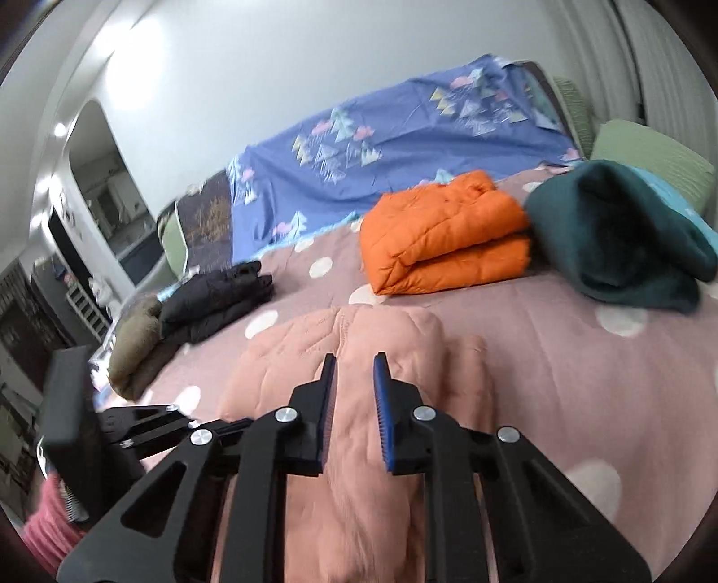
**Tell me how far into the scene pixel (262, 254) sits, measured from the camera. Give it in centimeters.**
Around 97 centimeters.

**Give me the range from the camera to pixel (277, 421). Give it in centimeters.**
Around 8 centimeters.

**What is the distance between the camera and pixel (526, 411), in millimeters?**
Around 176 millimeters.

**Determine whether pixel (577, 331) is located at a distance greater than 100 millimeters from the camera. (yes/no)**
Yes.

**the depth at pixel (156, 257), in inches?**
Around 110 inches.

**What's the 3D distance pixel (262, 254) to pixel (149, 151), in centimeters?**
Around 137 centimeters.

